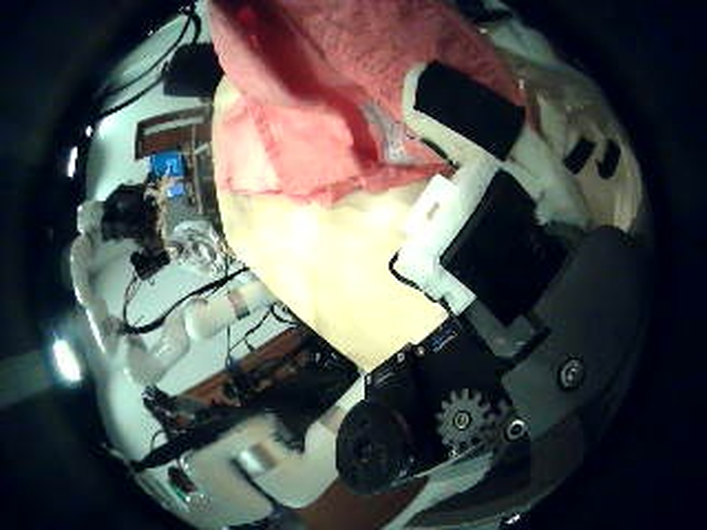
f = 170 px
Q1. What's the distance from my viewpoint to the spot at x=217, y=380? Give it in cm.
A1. Around 105.6 centimetres.

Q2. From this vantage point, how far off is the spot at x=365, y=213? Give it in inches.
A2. Around 6.4 inches.

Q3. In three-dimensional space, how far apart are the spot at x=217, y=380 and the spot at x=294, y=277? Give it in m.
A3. Around 1.737 metres.

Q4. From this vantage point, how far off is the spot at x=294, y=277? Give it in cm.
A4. Around 31.7 centimetres.

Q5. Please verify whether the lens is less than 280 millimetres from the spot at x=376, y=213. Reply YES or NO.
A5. YES.

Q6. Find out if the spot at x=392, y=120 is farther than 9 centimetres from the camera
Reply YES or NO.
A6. YES.

